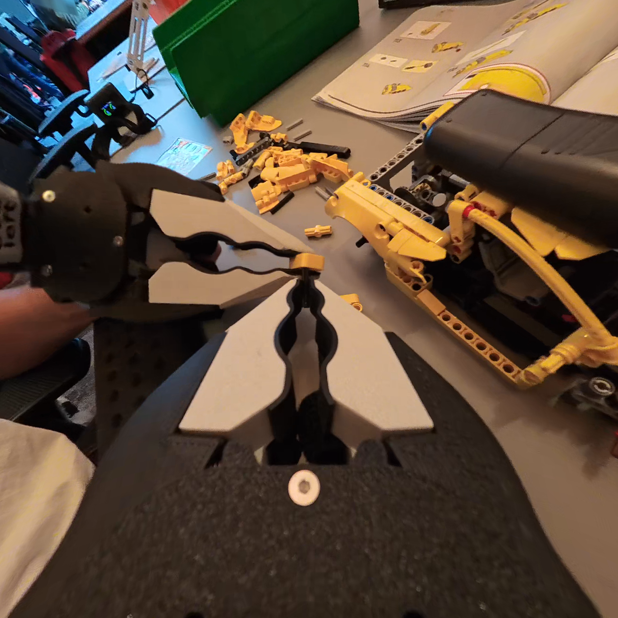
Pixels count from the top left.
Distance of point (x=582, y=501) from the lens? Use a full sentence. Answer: The depth of point (x=582, y=501) is 112 mm.
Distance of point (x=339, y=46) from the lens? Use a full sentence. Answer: The depth of point (x=339, y=46) is 391 mm.
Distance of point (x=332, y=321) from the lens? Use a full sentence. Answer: The depth of point (x=332, y=321) is 101 mm.
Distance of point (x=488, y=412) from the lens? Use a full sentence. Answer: The depth of point (x=488, y=412) is 137 mm.
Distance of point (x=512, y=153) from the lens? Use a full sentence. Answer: The depth of point (x=512, y=153) is 104 mm.
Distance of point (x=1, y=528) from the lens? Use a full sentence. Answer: The depth of point (x=1, y=528) is 199 mm.
